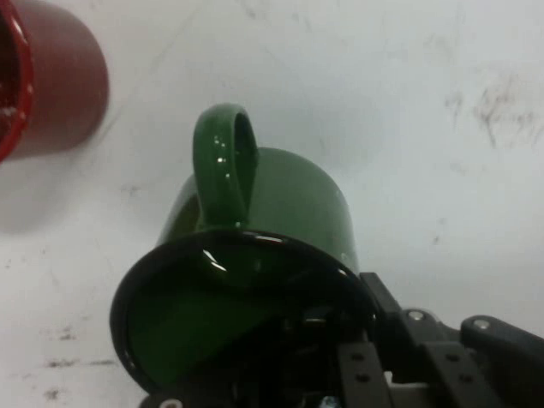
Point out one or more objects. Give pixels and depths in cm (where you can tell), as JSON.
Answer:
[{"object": "red mug", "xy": [44, 75], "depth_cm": 22.8}, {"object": "green mug", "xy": [279, 213]}]

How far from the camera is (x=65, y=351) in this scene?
34.0 cm

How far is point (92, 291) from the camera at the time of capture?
0.329 m

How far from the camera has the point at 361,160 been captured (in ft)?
0.957

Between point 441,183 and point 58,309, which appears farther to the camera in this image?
point 58,309

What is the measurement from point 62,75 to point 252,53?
0.100 meters

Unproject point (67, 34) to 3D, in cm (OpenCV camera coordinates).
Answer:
(-10.2, -8.4, 26.0)

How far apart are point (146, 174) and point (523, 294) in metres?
0.228

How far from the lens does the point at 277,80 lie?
0.946ft

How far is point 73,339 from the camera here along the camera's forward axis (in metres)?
0.338

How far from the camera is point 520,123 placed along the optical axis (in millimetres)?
277

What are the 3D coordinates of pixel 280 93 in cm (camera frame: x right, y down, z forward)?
(0.5, -6.2, 29.0)

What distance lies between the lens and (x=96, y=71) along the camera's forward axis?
0.285 meters

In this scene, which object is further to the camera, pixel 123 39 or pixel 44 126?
pixel 123 39

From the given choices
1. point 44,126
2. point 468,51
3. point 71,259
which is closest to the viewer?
point 44,126

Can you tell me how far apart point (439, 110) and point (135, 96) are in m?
0.170

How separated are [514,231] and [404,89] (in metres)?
0.099

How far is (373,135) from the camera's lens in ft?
0.945
